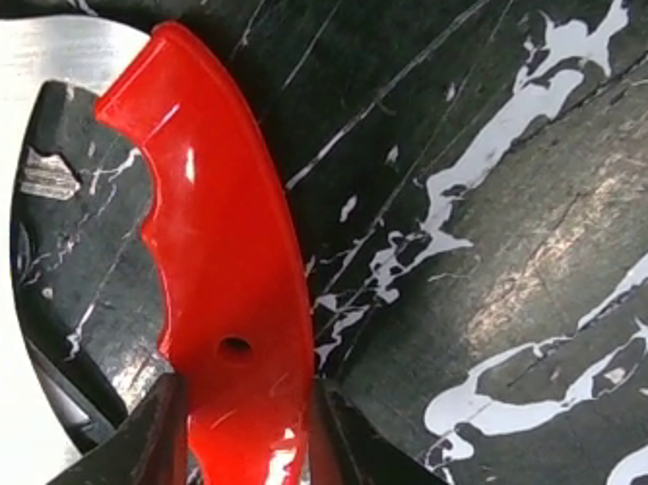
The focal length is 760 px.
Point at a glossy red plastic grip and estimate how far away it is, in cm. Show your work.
Location: (218, 229)
Endpoints: (163, 297), (301, 266)
Apparent size = √((301 - 163)² + (297 - 266)²) = 141 px
Actual size ≈ 2.6 cm
Depth = focal length × actual size / apparent size = 760 × 2.6 / 141 = 14.0 cm
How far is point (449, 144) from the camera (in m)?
0.123
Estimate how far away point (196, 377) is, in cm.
14.5
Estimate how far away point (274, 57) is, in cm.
11.9
